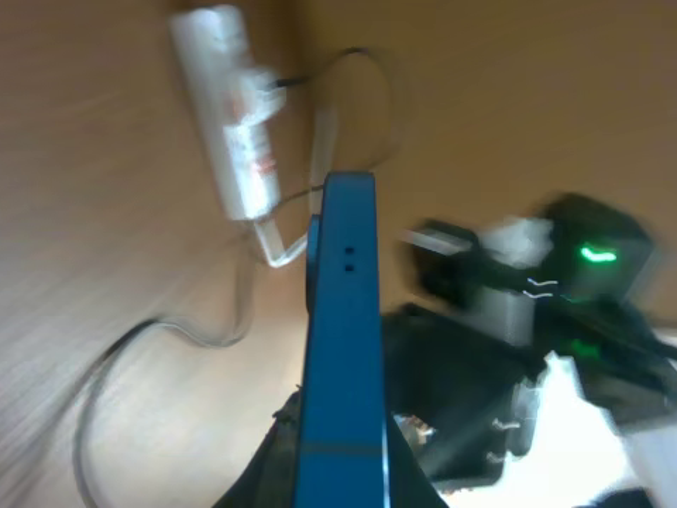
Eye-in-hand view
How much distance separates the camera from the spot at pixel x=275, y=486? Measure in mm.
around 61 mm
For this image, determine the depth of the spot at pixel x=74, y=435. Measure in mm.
around 288 mm
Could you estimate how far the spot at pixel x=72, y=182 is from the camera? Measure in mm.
around 301 mm
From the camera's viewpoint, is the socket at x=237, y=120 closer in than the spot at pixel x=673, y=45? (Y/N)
Y
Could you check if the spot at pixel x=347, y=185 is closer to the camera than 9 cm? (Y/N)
N
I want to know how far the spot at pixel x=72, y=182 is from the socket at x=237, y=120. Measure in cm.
around 17.4 cm
